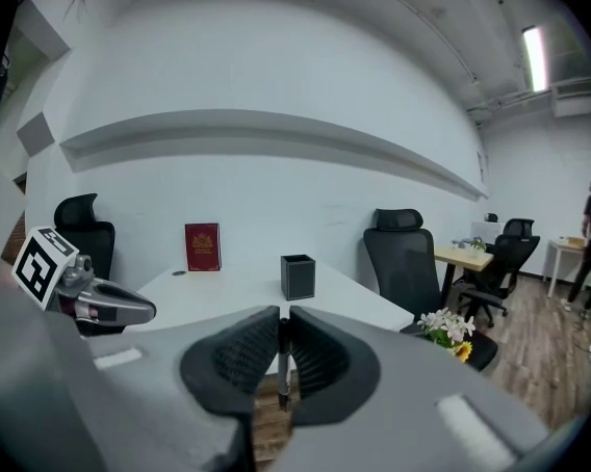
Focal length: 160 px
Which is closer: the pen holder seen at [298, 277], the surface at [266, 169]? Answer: The pen holder seen at [298, 277]
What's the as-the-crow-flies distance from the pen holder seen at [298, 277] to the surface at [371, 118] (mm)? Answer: 999 millimeters
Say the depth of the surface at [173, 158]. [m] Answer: 0.597 meters
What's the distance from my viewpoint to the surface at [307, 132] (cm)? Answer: 77.4 centimeters
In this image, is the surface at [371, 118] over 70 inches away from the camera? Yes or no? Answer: No
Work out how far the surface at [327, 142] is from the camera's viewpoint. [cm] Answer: 84.8 centimeters
